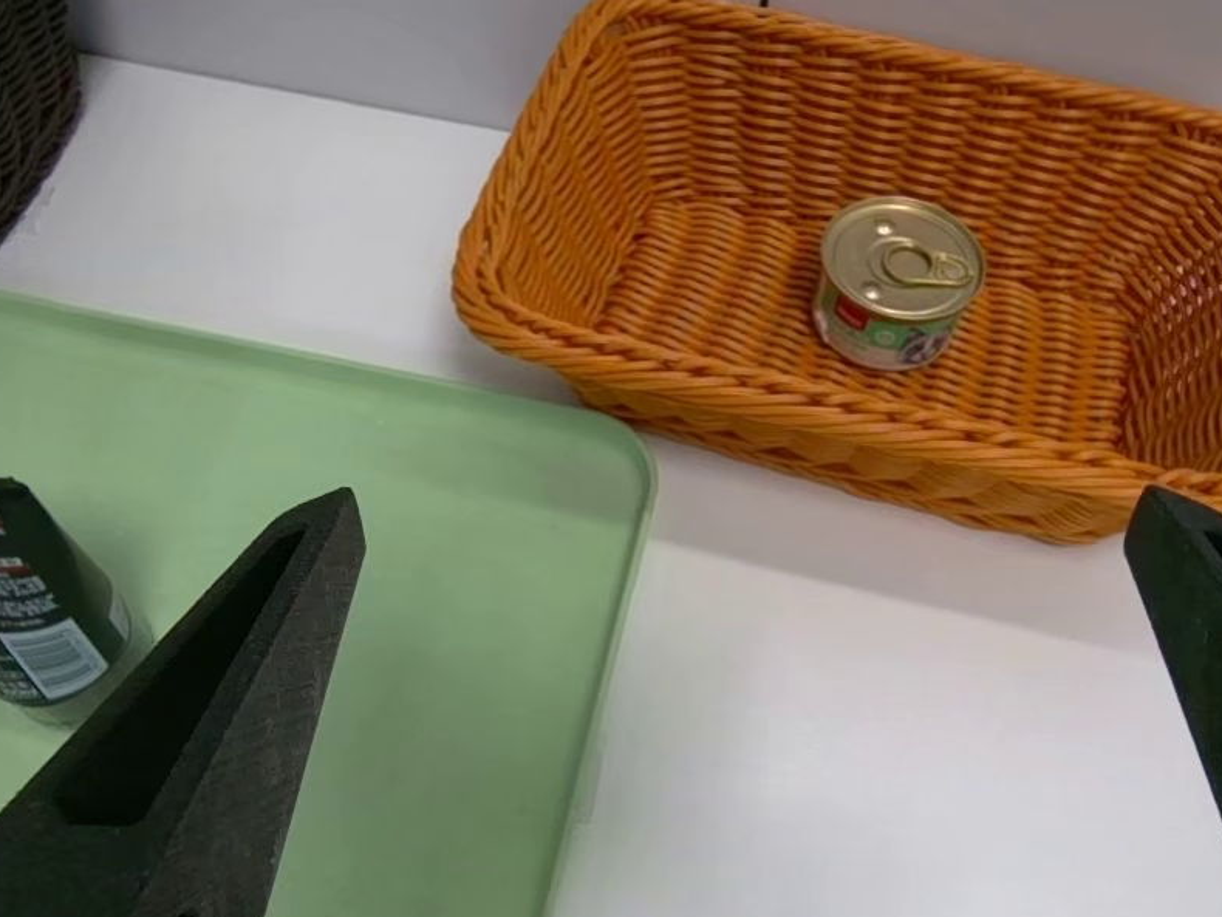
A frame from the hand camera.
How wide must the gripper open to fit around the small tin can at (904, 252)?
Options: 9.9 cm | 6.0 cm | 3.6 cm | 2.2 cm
6.0 cm
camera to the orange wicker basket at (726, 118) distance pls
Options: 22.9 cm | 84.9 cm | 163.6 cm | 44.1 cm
44.1 cm
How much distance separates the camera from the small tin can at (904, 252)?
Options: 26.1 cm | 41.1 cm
41.1 cm
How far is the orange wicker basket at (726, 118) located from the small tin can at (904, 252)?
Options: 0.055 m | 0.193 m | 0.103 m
0.103 m
